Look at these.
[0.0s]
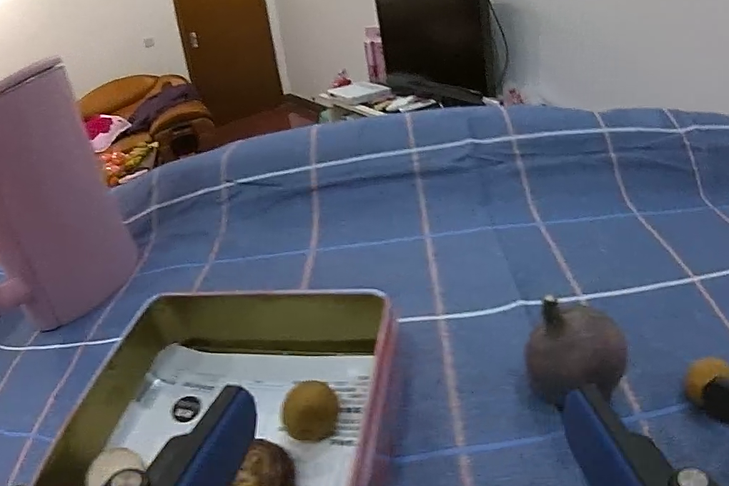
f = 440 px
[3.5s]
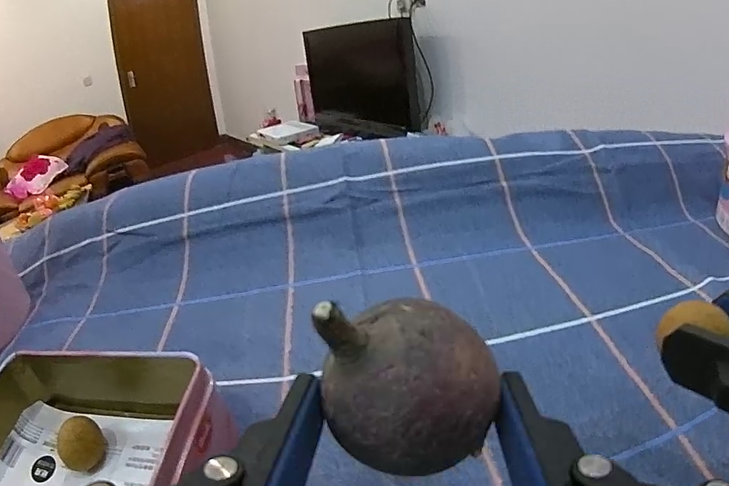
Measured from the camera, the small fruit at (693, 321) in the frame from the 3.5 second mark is 11.1 centimeters away.
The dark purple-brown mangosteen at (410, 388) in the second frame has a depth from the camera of 9.5 centimeters.
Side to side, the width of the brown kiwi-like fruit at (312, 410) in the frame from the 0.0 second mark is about 2.7 centimeters.
